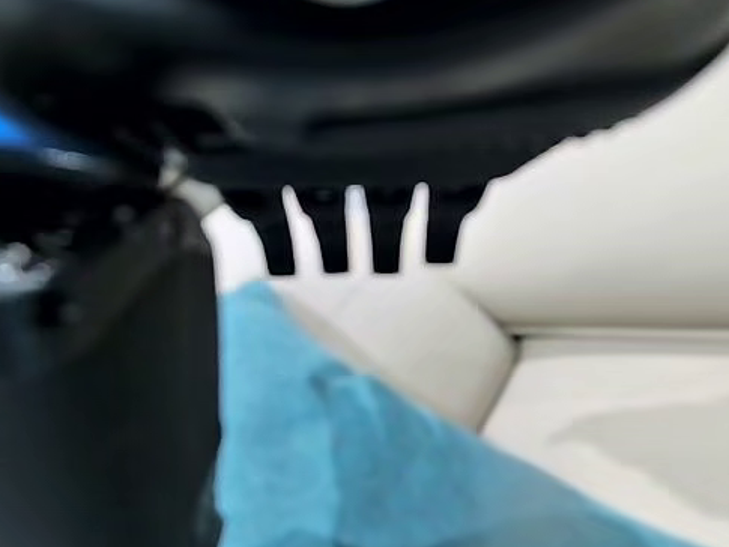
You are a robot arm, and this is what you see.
is pixel (469, 197) further away than 0.2m from cam
Return a boolean.
Answer: False
is pixel (181, 522) further away than 0.04m from cam
Return a boolean.
Answer: True
is pixel (191, 438) further away than 0.1m from cam
Return a boolean.
Answer: False
is pixel (209, 436) further away than 0.1m from cam
Return a boolean.
Answer: False
is pixel (54, 149) further away than 0.04m from cam
Return a boolean.
Answer: True
is pixel (214, 404) further away than 0.04m from cam
Return a boolean.
Answer: True
How far does the camera sit from pixel (47, 391)?
Answer: About 0.051m
need distance pixel (191, 438) to pixel (54, 149)
Answer: About 0.044m
